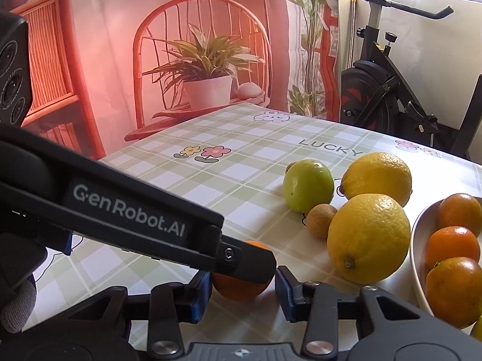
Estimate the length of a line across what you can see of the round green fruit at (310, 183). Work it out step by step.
Real span ≈ 4.4 cm
Opposite edges: (283, 196), (331, 174)
Span in the image = √((331 - 283)² + (196 - 174)²) = 53 px
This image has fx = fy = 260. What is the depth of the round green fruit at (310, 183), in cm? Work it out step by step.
Depth = focal length × real span / span in the image = 260 × 4.4 / 53 = 21.6 cm
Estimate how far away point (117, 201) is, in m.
0.069
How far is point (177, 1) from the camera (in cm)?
51.1
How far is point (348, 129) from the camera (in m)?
0.408
